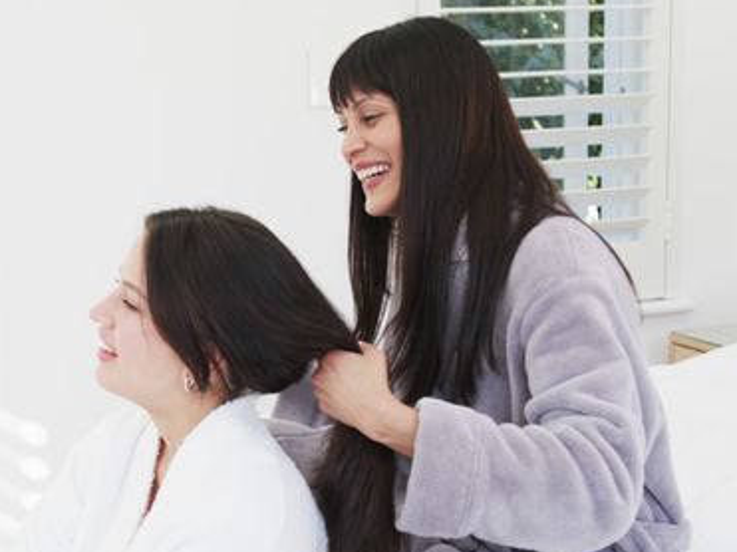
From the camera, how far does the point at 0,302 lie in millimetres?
3136

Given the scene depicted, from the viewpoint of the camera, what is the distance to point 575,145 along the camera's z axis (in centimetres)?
374

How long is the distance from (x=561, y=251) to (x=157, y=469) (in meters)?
0.50

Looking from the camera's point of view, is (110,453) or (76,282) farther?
(76,282)

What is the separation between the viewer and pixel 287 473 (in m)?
1.61

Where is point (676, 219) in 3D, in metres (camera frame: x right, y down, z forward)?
(0.73, -0.13, 3.85)

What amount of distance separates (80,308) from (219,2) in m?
0.68

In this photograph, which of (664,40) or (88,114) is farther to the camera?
(664,40)

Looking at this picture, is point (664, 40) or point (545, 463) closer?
point (545, 463)

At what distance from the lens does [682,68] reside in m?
3.77

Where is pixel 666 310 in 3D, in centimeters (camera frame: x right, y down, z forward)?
(71, 8, 386)

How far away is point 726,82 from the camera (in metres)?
3.82

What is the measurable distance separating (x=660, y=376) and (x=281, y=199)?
1.02m

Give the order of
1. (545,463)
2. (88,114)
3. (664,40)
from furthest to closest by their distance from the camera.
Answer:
(664,40), (88,114), (545,463)

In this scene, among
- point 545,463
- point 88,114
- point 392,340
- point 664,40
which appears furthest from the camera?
point 664,40

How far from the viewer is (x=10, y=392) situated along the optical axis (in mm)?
3177

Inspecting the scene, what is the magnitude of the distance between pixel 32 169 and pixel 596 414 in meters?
1.86

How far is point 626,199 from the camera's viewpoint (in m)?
3.79

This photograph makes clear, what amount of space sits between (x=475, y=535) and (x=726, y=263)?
251 cm

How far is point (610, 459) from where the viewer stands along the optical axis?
1.49 metres

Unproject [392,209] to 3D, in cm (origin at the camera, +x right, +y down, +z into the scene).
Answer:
(3, -7, 176)

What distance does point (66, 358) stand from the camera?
3.21 meters

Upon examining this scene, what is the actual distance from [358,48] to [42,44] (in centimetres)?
152
